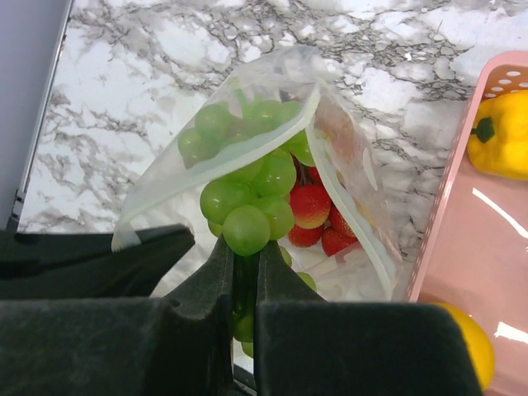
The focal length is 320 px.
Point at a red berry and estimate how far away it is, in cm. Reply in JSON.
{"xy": [334, 241], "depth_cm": 29.7}
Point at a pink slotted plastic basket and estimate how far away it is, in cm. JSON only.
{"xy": [472, 261], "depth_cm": 31.4}
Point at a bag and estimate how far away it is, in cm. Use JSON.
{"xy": [246, 134], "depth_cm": 13.1}
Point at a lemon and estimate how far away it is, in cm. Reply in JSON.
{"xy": [481, 352], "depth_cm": 3.0}
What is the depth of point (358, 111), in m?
0.346
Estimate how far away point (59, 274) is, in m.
0.125
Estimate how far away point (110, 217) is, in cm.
45.1
